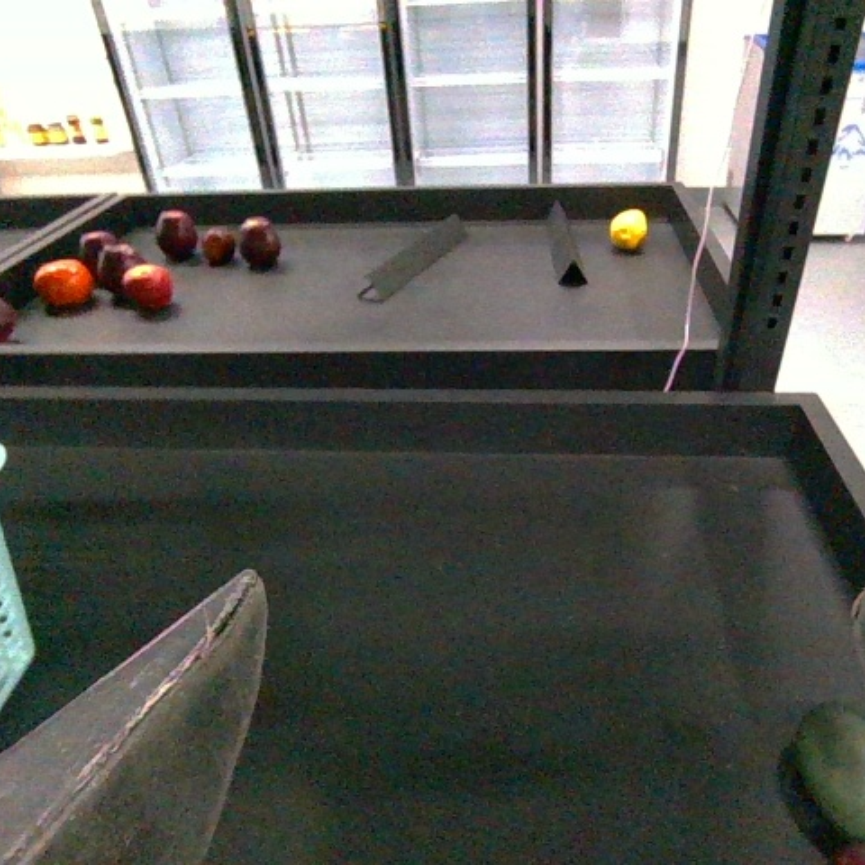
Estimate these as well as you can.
The green oval fruit at (844, 764), left or right of the fingertips, and how much in metres?
0.204 to the right
What is the vertical displacement of the green oval fruit at (844, 764) from the gripper axis in the gripper's own frame in metres?
0.326 down
If the end effector travels 0.11 metres straight along where it's pointed, does it stop short of the green oval fruit at (844, 764)? Reply YES or NO.
YES.
